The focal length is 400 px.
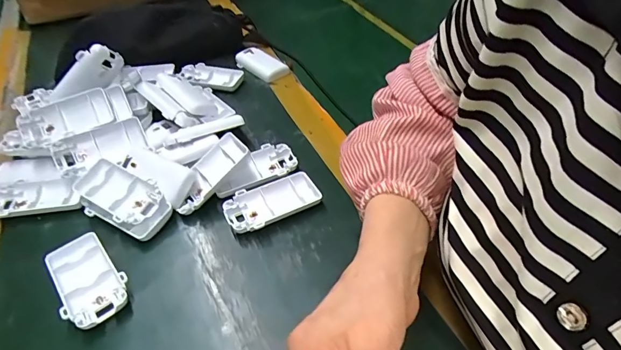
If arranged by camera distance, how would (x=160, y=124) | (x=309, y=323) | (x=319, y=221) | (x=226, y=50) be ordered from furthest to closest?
(x=226, y=50) > (x=160, y=124) > (x=319, y=221) > (x=309, y=323)

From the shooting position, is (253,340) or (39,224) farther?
(39,224)

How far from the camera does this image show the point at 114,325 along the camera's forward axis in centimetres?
33.3

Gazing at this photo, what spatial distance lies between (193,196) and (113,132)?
126mm

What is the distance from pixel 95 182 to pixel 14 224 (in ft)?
0.293

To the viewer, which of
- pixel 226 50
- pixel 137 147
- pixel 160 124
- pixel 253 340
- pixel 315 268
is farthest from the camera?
pixel 226 50

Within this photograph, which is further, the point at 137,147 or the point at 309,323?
the point at 137,147

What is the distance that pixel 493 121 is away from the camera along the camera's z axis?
25.1 centimetres

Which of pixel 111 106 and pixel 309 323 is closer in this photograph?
pixel 309 323

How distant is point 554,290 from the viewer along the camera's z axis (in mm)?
192

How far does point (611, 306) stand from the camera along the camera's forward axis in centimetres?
17.4

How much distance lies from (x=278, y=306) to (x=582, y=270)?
224mm

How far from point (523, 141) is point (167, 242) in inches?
12.49

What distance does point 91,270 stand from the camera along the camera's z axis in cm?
35.5

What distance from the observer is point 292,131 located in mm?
508

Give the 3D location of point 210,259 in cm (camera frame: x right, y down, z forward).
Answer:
(-9.3, 7.8, 37.2)

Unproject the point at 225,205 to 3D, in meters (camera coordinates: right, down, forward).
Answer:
(-0.084, 0.031, 0.398)

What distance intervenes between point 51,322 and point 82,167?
6.84 inches

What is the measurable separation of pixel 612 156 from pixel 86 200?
42.7 cm

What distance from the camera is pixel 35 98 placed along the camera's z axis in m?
0.590

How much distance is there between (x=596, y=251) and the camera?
180mm

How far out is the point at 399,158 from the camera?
28.7 cm

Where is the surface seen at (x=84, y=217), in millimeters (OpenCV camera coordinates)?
(-231, 43, 410)
